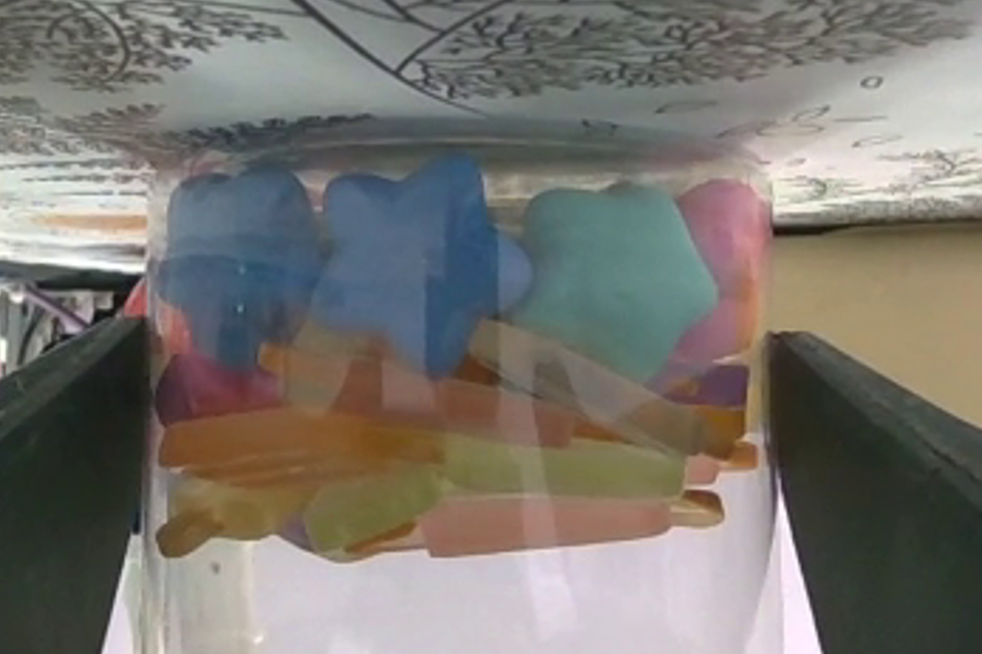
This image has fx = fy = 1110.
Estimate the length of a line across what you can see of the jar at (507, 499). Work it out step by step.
True size ≈ 7.6 cm
Edge pixels: (145, 499), (773, 499)
Apparent size = 773 - 145 = 628 px
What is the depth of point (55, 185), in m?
0.172
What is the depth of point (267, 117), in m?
0.114
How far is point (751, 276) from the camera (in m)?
0.134
